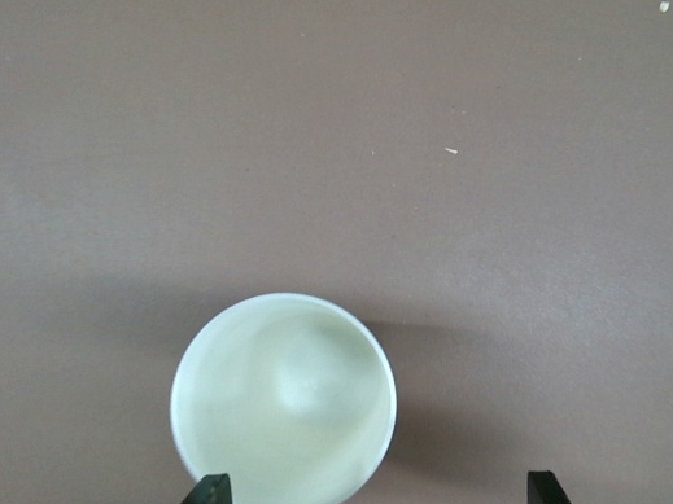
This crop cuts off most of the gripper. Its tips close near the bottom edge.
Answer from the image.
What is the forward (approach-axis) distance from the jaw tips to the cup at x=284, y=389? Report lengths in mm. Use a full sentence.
Along the gripper's pointing direction, the cup at x=284, y=389 lies ahead of the fingertips by 81 millimeters.

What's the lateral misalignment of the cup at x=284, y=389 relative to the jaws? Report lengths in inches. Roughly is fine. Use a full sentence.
I need to move sideways to line up with the cup at x=284, y=389, and the move is 2 inches to the left.

